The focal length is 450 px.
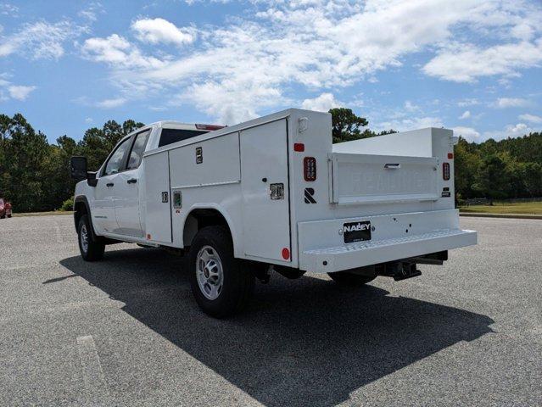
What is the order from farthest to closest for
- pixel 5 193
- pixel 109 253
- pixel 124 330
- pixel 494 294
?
pixel 5 193 → pixel 109 253 → pixel 494 294 → pixel 124 330

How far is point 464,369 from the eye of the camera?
3.39 m

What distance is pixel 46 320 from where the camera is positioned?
190 inches

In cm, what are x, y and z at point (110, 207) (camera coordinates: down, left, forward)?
(6, 260, 727)

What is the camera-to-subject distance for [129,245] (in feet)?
36.8

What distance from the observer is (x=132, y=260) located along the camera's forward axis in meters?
8.63

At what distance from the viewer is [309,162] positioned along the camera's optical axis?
12.3ft

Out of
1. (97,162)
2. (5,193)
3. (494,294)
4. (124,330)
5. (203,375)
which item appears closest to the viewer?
(203,375)

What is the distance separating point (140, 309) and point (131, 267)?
2876 millimetres

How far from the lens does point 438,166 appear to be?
16.4ft

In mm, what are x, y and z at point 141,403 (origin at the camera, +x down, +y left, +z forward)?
(1330, 864, 2979)

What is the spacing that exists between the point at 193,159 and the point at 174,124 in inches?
76.5

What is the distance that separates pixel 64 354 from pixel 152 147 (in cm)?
321

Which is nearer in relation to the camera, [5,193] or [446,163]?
[446,163]

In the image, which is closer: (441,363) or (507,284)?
(441,363)

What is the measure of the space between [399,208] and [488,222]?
1403cm

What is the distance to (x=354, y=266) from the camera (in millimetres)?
3648

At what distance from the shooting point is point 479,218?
20047 millimetres

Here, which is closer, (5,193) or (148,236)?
(148,236)

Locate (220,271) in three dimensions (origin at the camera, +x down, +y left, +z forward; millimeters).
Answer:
(705, 526, 4621)

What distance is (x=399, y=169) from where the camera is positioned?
4582mm

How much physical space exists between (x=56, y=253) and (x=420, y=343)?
8405 millimetres

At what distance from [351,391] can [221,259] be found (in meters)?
1.87
